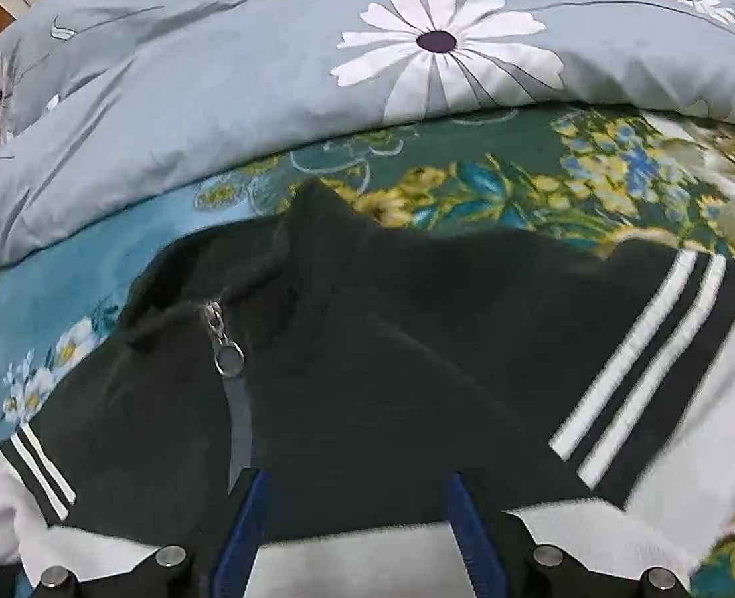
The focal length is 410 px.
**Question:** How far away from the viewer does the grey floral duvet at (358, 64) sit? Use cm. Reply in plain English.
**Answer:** Around 30.6 cm.

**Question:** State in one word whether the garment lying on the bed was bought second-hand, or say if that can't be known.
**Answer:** Unknown

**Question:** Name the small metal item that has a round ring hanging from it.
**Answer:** A zipper pull

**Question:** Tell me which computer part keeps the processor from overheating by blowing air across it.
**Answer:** The cooling fan

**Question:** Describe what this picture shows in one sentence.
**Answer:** A black and white jacket with striped sleeves lies on colourful floral bedding, with two dark gripper fingers at the bottom edge of the view.

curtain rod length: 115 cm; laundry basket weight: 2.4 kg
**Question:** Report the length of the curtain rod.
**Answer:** The curtain rod is 115 cm long.

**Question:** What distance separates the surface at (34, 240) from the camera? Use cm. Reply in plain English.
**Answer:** Estimated at 42.2 cm.

